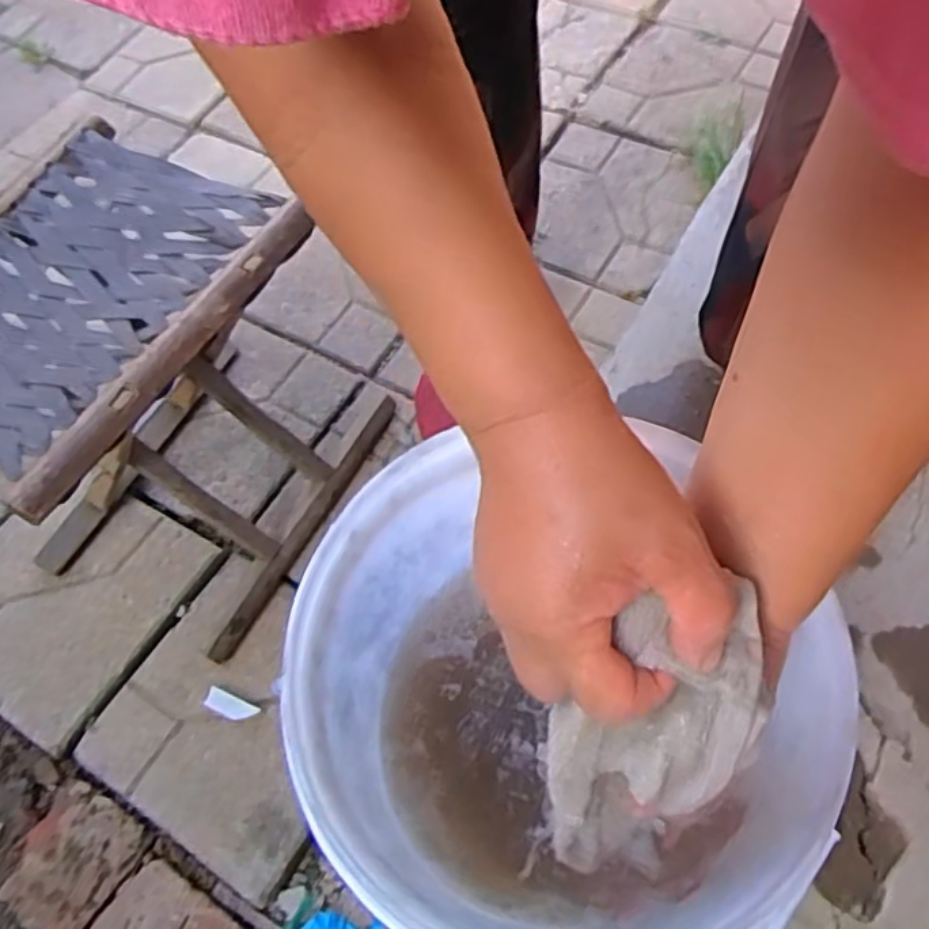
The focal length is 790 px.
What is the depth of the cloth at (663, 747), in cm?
34.1
